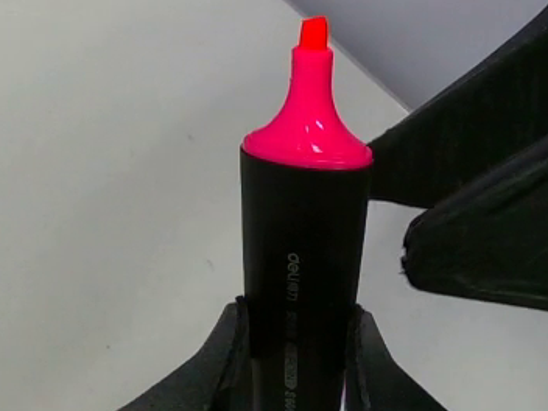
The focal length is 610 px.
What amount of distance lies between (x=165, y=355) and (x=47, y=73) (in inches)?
10.27

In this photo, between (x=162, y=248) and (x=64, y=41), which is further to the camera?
(x=64, y=41)

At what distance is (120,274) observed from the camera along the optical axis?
474 millimetres

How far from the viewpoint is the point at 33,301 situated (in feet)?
1.459

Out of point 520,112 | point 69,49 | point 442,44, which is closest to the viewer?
point 520,112

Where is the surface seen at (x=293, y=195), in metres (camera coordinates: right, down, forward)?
(0.004, -0.002, 0.123)

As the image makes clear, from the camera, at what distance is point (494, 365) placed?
0.545 metres

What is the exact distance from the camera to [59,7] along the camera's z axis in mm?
576

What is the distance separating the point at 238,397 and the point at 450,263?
0.045 meters

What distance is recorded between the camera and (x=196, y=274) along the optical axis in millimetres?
494

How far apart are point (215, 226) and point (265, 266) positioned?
390mm

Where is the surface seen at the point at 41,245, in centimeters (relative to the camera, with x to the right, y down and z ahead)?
(-17.1, 3.0, 46.6)

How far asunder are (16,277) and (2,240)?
31 millimetres

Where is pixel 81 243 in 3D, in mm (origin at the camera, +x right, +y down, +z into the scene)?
(-145, 30, 476)

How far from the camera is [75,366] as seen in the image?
43.2cm

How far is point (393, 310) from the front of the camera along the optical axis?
536 millimetres

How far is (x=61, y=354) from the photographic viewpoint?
433mm

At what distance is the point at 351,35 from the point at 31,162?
383mm

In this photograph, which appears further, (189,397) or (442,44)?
(442,44)

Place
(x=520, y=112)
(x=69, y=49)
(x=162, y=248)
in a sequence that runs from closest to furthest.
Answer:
(x=520, y=112)
(x=162, y=248)
(x=69, y=49)

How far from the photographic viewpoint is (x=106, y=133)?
0.529 meters

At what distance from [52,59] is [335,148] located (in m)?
0.482
